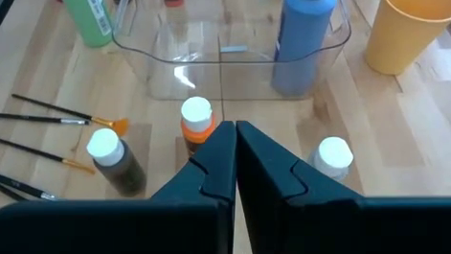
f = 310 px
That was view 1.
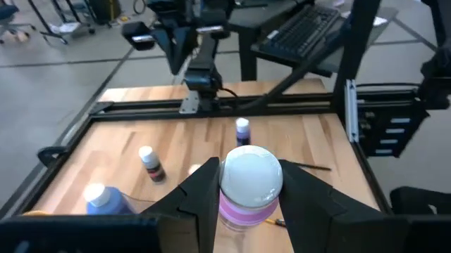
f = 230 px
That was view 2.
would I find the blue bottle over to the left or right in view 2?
Left
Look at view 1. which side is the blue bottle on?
Right
